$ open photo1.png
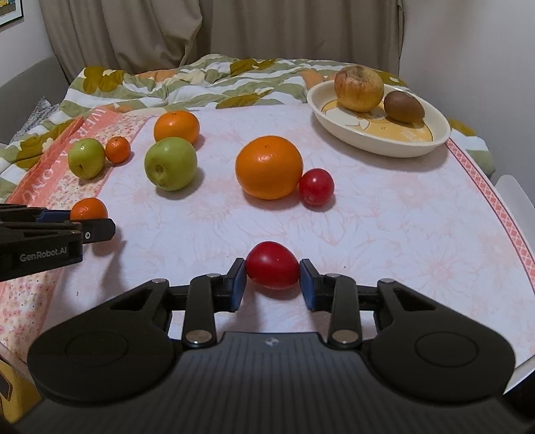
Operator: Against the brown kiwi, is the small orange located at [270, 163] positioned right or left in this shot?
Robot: left
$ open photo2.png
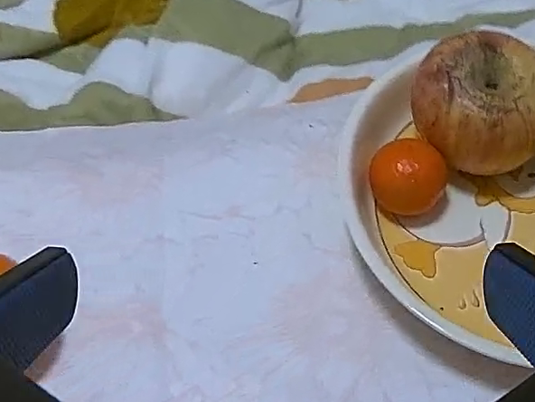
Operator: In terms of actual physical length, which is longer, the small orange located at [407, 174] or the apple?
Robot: apple
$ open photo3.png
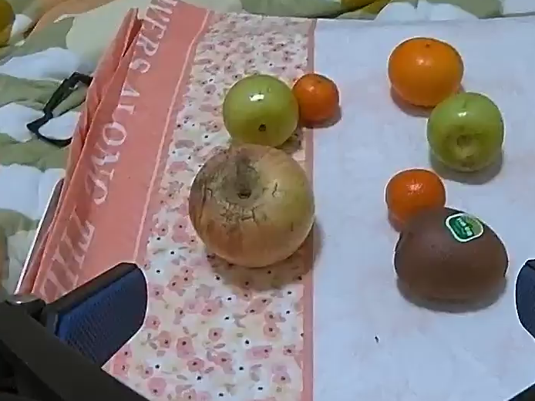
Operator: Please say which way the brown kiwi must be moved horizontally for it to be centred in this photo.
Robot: left
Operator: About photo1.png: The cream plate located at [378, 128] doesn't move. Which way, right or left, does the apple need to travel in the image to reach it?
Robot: right
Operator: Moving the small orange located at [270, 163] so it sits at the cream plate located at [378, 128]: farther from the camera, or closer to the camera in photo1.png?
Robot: farther
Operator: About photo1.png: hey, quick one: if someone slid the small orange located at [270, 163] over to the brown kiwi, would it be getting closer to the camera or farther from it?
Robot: farther
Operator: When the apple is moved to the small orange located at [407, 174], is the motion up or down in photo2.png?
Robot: down
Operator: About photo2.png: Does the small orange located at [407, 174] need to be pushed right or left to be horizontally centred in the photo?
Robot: left
